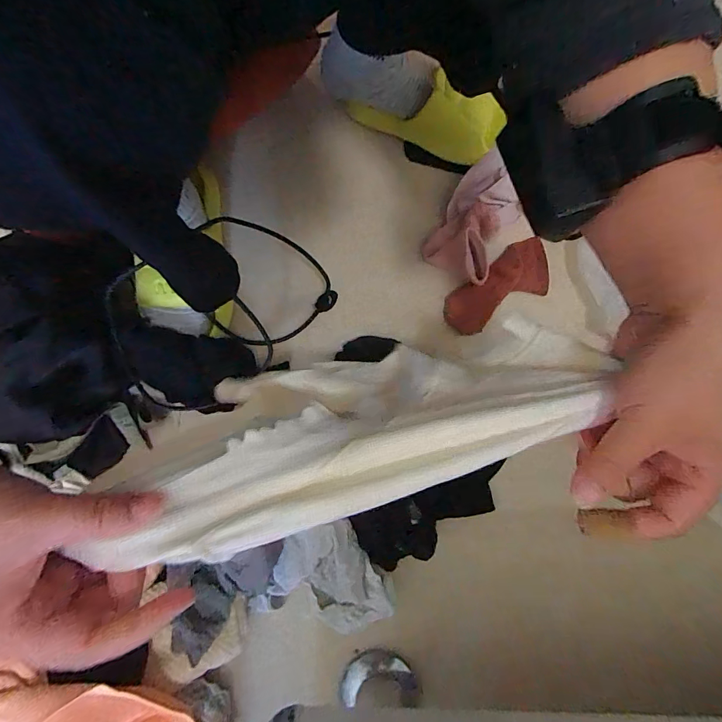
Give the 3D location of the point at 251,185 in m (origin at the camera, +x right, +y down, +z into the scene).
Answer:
(-0.136, -0.219, 0.484)

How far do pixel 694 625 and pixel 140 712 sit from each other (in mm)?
525

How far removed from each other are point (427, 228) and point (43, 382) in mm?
445

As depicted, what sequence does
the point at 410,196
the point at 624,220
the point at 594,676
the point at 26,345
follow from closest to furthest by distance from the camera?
the point at 624,220, the point at 26,345, the point at 594,676, the point at 410,196

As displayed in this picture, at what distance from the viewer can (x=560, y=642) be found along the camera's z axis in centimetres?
39.4

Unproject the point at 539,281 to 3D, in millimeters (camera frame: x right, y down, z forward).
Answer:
(217, -97, 472)

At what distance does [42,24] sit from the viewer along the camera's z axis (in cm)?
34.3

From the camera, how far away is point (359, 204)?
0.51m

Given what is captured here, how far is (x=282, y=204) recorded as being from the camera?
0.49m

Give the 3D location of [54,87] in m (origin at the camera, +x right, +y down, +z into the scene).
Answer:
(-0.281, -0.250, 0.357)

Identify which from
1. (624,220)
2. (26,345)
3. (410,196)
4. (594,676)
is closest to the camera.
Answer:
(624,220)

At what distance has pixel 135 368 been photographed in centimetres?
41.5

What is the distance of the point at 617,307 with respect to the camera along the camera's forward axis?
1.434 feet

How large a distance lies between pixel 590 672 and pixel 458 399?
35.8 cm

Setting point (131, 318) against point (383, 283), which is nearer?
point (131, 318)

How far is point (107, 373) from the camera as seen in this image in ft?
1.34

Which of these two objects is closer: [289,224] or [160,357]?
[160,357]

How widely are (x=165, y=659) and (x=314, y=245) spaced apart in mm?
452

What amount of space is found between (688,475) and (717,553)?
0.38 m

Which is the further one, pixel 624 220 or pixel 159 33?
pixel 159 33

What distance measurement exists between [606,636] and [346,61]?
699 mm

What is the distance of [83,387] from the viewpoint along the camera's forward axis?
38.8 cm

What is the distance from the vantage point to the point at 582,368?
0.23m
